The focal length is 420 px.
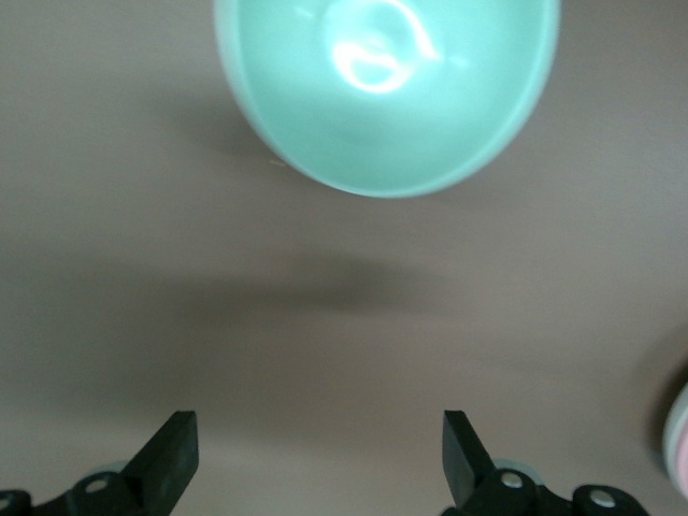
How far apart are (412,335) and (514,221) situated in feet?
0.331

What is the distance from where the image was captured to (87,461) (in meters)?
0.312

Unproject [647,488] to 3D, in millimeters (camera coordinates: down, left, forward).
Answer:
(200, -265, 366)

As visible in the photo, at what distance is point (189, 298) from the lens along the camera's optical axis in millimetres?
266

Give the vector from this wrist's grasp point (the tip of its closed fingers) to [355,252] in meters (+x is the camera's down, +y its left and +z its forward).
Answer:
(-0.069, -0.015, 0.098)

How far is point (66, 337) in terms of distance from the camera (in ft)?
0.886

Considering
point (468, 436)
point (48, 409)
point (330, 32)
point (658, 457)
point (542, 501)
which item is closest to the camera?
point (542, 501)

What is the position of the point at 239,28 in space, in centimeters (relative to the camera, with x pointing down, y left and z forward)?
(-10.1, 4.7, 17.9)

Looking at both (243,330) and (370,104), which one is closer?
(370,104)

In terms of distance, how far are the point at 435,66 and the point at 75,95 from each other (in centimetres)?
18.8

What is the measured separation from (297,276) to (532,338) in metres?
0.173

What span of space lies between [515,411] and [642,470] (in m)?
0.144

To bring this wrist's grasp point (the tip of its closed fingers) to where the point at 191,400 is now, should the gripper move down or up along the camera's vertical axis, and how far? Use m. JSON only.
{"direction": "down", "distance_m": 0.036}

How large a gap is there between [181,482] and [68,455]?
0.241 metres

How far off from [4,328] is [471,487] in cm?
29.6

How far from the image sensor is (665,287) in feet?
0.943

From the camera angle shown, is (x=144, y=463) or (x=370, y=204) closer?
(x=144, y=463)

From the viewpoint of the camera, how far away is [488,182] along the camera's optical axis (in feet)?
0.820

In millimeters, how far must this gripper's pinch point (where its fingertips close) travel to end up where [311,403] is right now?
148

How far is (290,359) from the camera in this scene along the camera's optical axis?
0.949 ft

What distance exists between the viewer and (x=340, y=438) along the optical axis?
320 mm

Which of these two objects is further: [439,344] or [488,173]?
[439,344]

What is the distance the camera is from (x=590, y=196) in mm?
258

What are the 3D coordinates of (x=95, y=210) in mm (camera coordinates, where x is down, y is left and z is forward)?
(-31, 147, 240)

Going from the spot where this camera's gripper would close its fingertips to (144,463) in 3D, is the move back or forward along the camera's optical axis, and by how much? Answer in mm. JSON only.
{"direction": "back", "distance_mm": 49}

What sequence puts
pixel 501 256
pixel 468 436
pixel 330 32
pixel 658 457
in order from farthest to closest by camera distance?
pixel 658 457, pixel 501 256, pixel 330 32, pixel 468 436

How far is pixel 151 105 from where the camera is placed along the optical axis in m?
0.221
